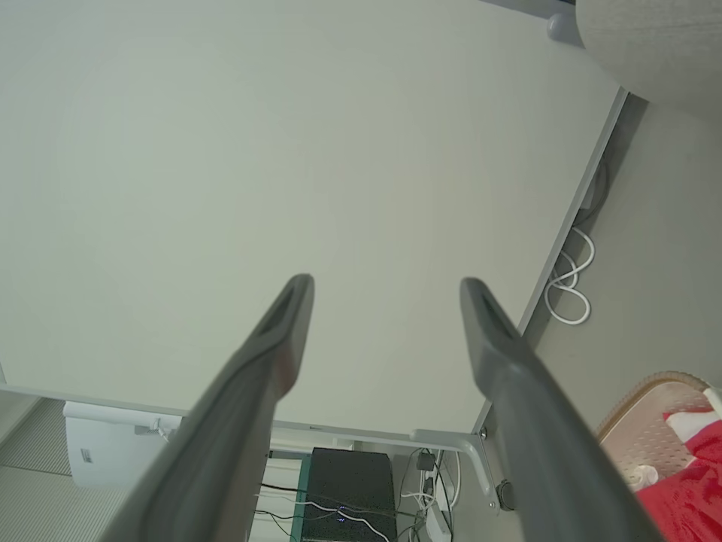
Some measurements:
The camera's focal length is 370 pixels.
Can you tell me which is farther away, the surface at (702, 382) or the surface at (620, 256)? surface at (620, 256)
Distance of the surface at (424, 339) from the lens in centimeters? 84.8
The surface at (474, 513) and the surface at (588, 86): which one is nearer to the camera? surface at (588, 86)
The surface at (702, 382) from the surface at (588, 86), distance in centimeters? 52.0
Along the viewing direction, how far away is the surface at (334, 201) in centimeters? 69.9
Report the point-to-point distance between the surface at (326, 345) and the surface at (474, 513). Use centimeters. 74.4
